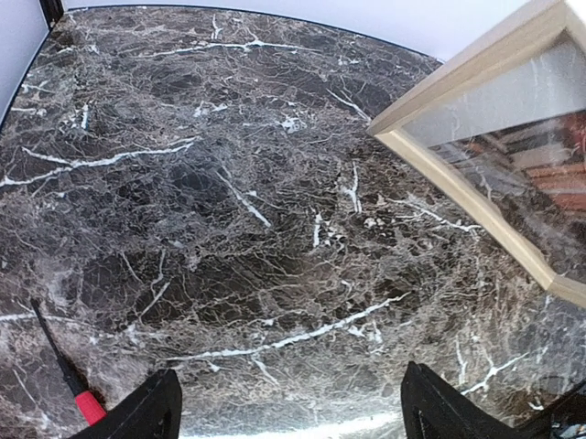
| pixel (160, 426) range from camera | 0.078 metres |
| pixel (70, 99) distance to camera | 0.326 metres |
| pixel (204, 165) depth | 0.342 metres |
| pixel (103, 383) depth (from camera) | 0.241 metres |
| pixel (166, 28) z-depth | 0.401 metres |
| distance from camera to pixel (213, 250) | 0.314 metres |
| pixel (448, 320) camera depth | 0.354 metres |
